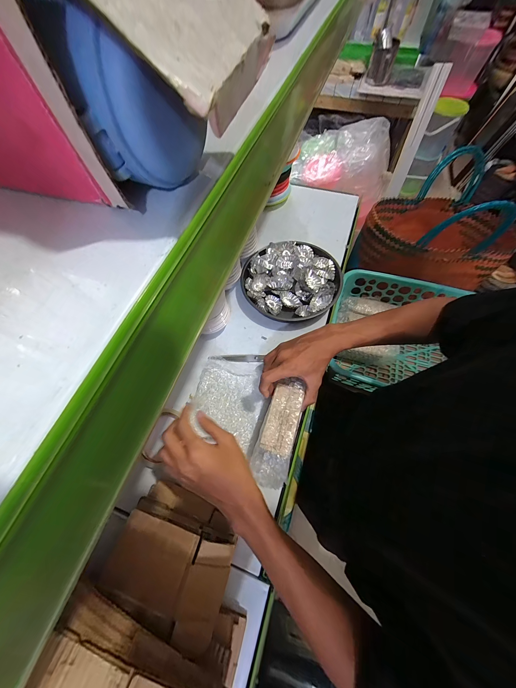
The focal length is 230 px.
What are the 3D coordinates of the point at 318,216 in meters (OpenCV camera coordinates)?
(0.163, -0.344, 0.629)

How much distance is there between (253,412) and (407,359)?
0.517 metres

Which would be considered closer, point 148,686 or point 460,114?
point 148,686

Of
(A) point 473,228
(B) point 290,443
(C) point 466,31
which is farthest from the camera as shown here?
(C) point 466,31

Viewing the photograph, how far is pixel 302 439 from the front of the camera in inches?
20.68

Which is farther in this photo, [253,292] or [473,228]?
[473,228]

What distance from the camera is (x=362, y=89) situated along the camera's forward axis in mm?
1419

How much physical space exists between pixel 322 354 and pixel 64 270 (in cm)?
33.0

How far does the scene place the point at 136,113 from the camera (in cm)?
8.3

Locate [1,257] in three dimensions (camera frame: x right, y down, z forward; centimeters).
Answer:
(-11.9, -4.0, 10.8)

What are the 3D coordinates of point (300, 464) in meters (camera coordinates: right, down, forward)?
(0.092, 0.259, 0.500)

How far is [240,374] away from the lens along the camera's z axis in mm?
450

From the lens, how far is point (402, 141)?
5.457 feet

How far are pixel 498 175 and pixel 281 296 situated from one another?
2.549 meters

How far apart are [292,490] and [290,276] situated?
451 mm

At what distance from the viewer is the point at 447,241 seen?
766mm

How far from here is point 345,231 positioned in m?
0.596

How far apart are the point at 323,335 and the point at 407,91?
187.5cm

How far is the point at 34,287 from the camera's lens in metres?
0.099

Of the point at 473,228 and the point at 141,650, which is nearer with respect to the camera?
the point at 141,650

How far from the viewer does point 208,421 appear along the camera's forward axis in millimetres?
318

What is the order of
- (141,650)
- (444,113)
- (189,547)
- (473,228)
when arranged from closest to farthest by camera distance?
1. (141,650)
2. (189,547)
3. (473,228)
4. (444,113)

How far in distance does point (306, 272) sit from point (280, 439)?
0.340 m
